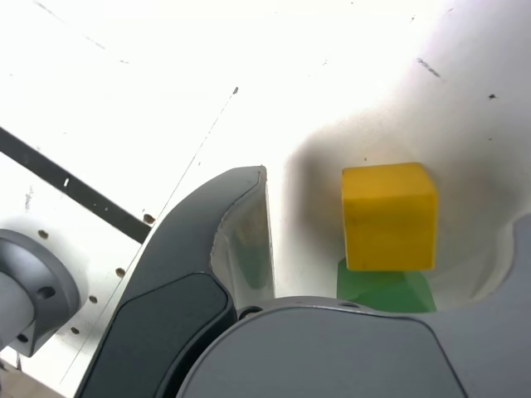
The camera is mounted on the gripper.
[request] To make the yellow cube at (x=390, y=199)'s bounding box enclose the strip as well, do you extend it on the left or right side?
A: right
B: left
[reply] B
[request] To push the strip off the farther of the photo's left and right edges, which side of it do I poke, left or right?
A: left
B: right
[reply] A
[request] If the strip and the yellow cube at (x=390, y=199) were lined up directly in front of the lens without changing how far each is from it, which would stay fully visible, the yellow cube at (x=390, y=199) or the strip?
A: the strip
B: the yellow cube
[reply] B
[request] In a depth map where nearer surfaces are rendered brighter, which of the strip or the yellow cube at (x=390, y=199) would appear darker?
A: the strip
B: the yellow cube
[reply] A
